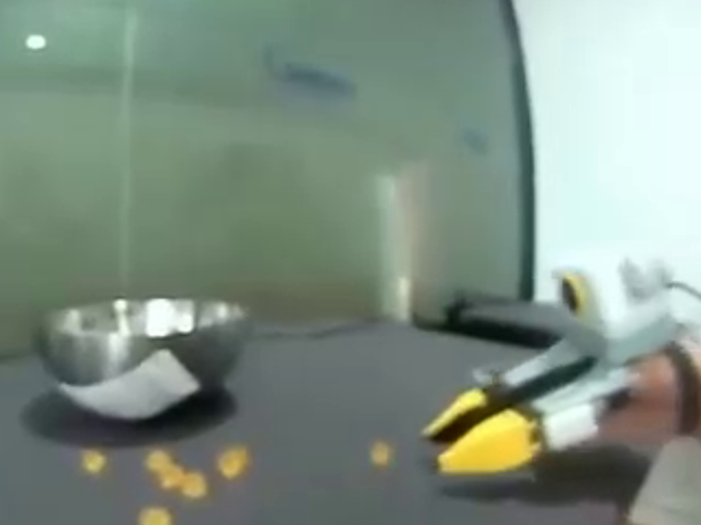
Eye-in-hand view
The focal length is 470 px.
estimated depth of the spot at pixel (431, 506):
9.8 in
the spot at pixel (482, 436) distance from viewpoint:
10.1 in
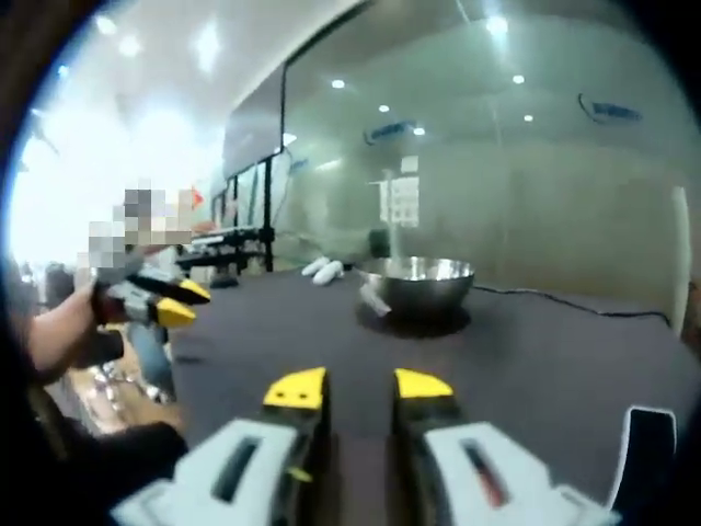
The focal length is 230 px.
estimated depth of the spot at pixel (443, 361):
9.5 in
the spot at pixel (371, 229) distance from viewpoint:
34.7 in
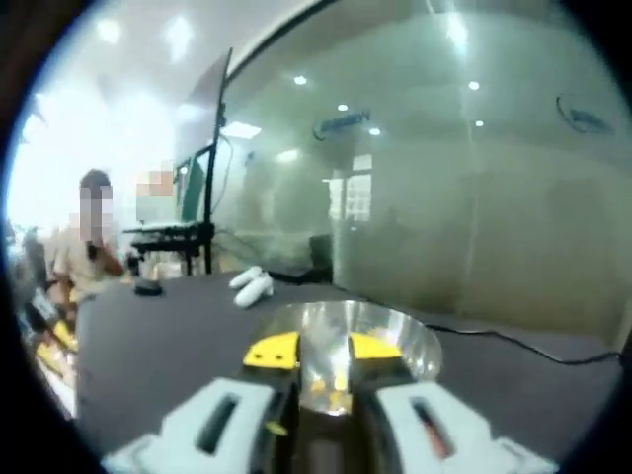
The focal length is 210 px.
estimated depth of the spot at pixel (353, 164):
23.2 in
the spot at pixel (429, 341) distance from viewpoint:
7.3 in
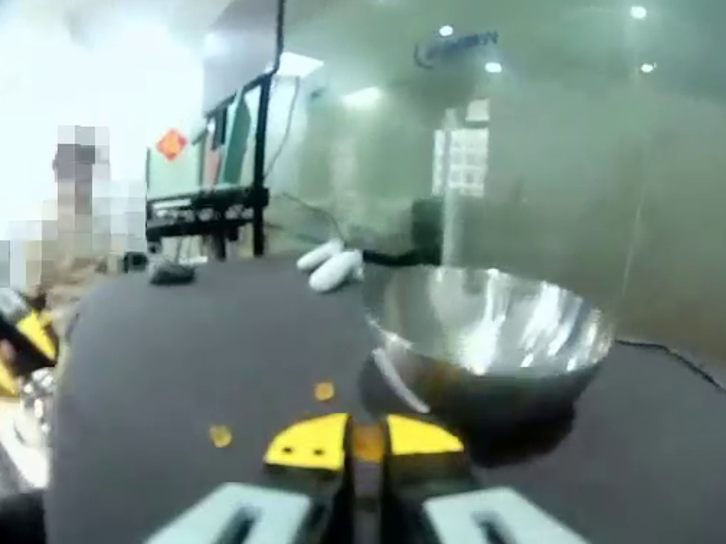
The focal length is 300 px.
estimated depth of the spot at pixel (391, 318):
9.7 in
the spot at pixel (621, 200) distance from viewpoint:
13.5 in
